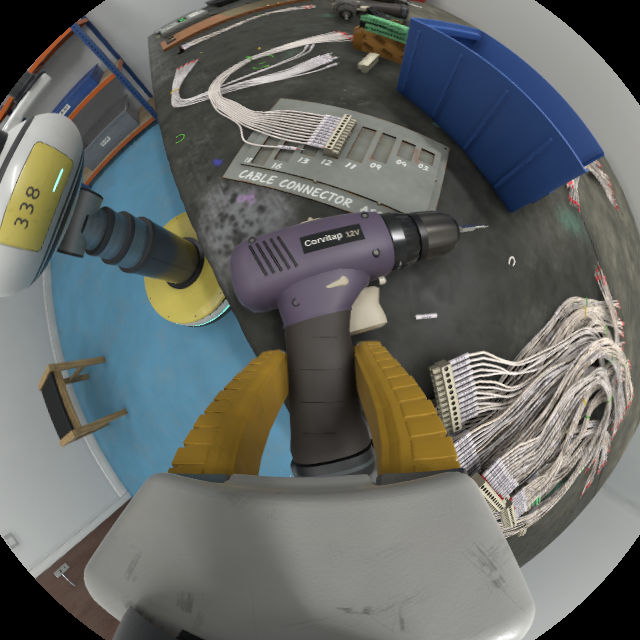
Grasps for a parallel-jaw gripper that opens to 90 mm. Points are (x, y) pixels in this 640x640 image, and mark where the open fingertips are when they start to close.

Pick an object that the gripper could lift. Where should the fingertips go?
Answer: [[357, 61], [380, 67]]

